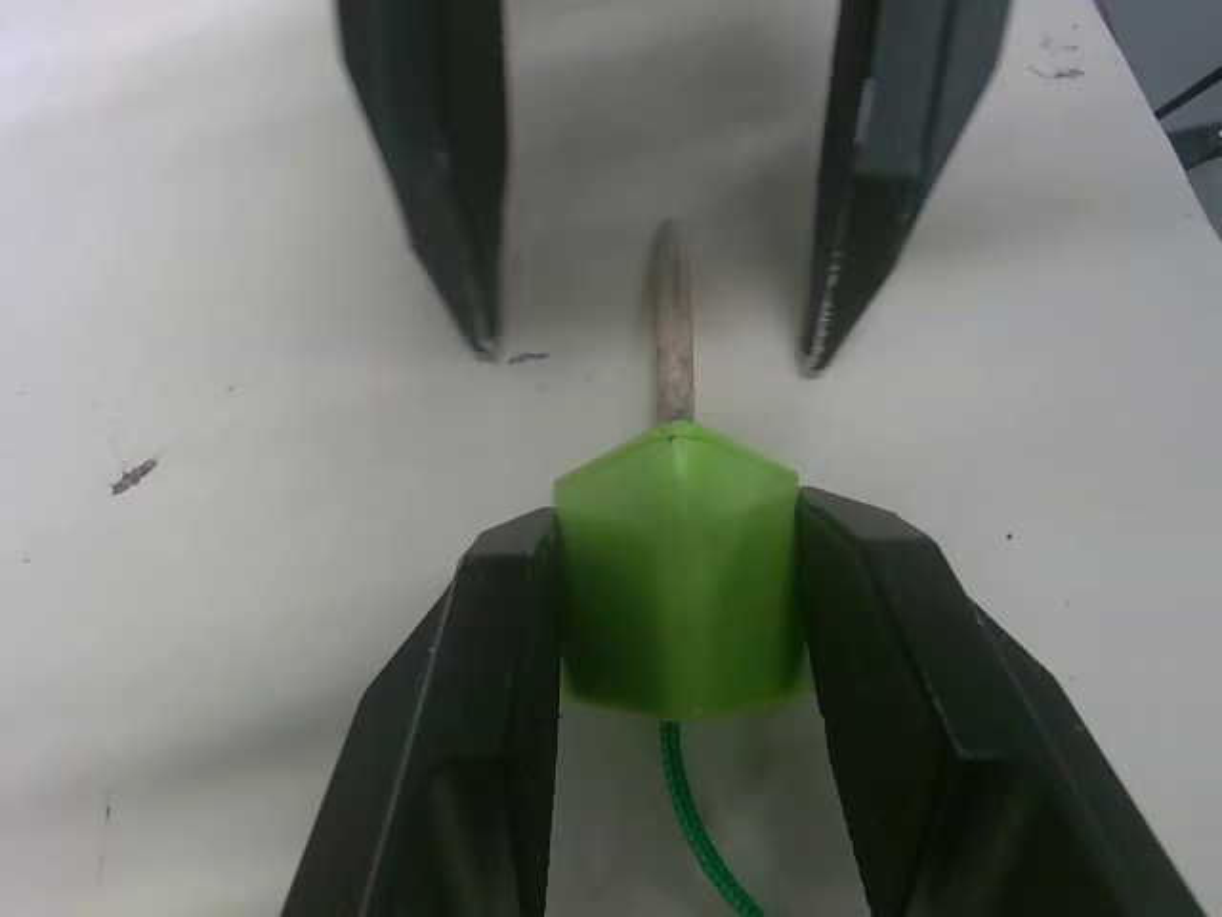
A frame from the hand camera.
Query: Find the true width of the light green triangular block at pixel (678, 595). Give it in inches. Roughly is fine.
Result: 1
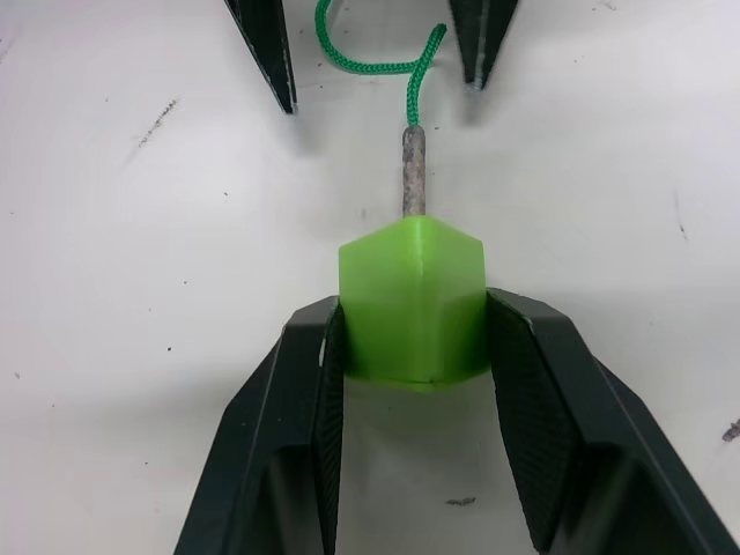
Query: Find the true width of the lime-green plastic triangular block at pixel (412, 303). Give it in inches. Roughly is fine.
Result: 1
